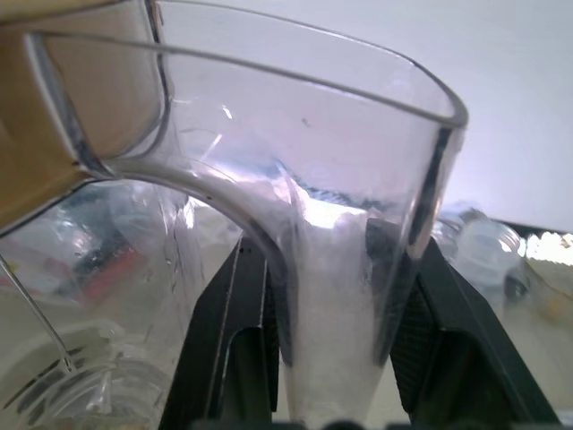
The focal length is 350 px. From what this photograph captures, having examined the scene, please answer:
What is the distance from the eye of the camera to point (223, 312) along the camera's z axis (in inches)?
2.50

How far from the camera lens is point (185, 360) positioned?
59 mm

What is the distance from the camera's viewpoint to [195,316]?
0.209 feet

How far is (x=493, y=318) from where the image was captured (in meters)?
0.06

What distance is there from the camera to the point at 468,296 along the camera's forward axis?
67 mm

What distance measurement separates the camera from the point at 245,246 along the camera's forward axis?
7.6 cm

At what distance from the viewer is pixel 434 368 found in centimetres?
6.4

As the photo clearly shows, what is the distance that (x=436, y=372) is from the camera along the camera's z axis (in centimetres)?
6.4
